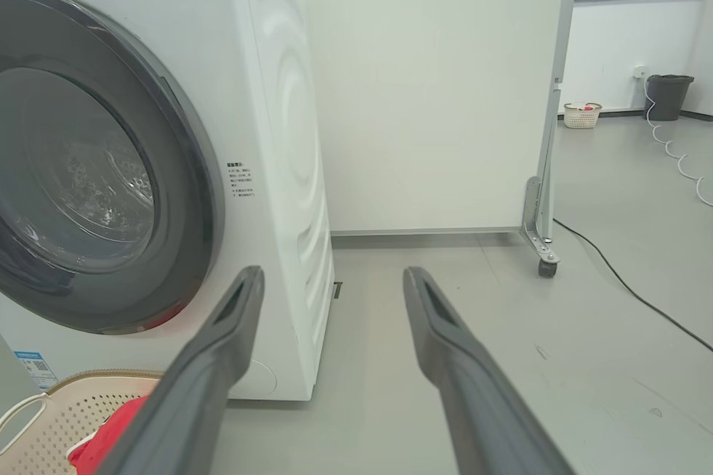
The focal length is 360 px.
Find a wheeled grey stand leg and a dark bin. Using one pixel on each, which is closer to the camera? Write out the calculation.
Wheeled grey stand leg: at (538, 242), depth ~ 94.2 cm
Dark bin: at (666, 87), depth ~ 195.3 cm
Compare the depths: 94.2 < 195.3
Closer to the camera: wheeled grey stand leg
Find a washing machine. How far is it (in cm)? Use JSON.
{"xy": [95, 111], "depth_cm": 42.5}
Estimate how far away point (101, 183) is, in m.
0.49
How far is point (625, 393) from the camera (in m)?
0.58
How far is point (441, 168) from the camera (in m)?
0.94
